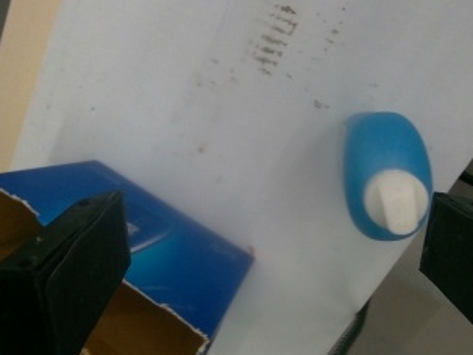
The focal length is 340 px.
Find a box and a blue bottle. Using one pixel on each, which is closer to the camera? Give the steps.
Box: pixel (158, 324), depth ≈ 37.2 cm
Blue bottle: pixel (387, 185), depth ≈ 18.6 cm
Compare the depths: 18.6 < 37.2
Answer: blue bottle
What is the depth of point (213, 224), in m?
0.42
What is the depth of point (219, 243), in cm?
40.5
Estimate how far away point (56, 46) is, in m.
0.43
